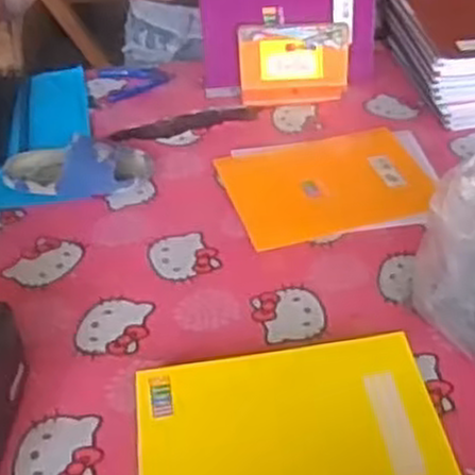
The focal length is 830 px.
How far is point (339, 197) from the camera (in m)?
1.032
